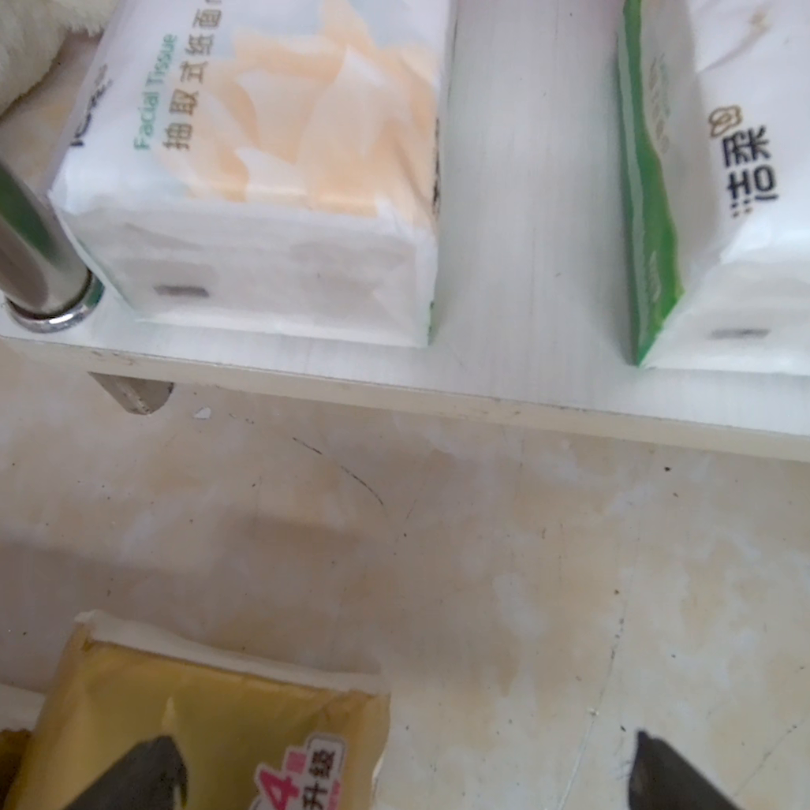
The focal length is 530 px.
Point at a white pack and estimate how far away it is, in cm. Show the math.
Location: (243, 185)
Edges: (64, 149), (436, 173)
Size in the image = sqrt((436 - 64)**2 + (173 - 149)**2) = 373 px
Real size ~ 8.3 cm
Depth = focal length * real size / size in the image = 530 * 8.3 / 373 = 11.8 cm
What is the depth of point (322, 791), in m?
0.120
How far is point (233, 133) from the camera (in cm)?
11.6
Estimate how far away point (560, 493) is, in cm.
22.0
